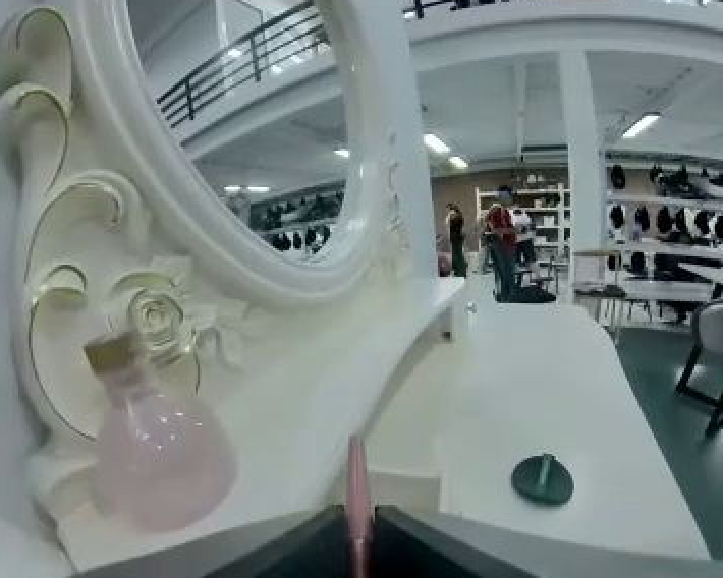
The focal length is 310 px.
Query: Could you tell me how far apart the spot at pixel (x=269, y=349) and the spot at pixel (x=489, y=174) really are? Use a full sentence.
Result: The distance of the spot at pixel (x=269, y=349) from the spot at pixel (x=489, y=174) is about 4751 mm.
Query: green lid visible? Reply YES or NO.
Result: YES.
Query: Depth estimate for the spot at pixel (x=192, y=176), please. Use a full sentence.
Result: Looking through the camera, the spot at pixel (x=192, y=176) is about 221 mm away.
